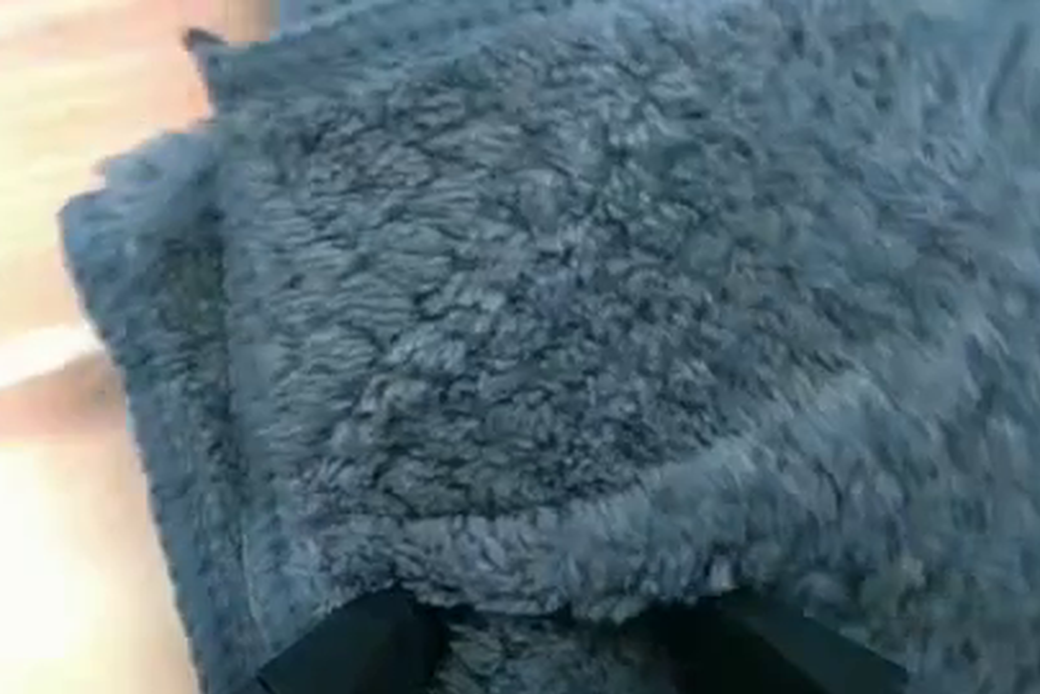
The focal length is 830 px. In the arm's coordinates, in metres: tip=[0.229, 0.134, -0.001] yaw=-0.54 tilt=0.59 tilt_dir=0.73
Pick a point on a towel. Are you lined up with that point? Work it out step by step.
Towel: pixel (550, 618)
Going straight down, the gripper lands at: (559, 616)
Offset right in the picture ≈ -0.004 m
Offset up in the picture ≈ -0.001 m
Picture right, in the arm's axes = (cos(yaw), sin(yaw)) = (cos(-0.54), sin(-0.54)) = (0.858, -0.514)
Picture up, in the arm's axes = (-sin(yaw), cos(yaw)) = (0.514, 0.858)
Move = offset right * picture right + offset up * picture up = -0.004 * (0.858, -0.514) + (-0.001) * (0.514, 0.858) = (-0.004, 0.001) m
Goal = tip + move = (0.229, 0.134) + (-0.004, 0.001) = (0.225, 0.135) m
Length of the move = sqrt((-0.004)^2 + 0.001^2) = 0.004 m
Lined up (within 0.02 m)? 0.004 < 0.02, so yes
